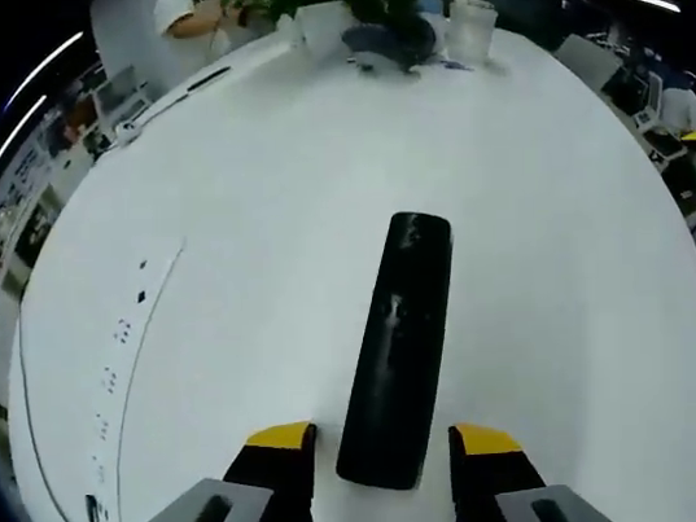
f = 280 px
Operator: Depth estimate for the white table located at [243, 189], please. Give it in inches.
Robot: 9 inches
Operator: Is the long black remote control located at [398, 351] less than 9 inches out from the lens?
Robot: yes
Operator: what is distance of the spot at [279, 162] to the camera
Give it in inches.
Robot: 10 inches
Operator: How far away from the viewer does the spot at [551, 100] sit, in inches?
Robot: 12 inches
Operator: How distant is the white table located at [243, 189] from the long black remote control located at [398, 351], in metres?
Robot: 0.20 metres
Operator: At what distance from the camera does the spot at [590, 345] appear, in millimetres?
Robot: 125 millimetres
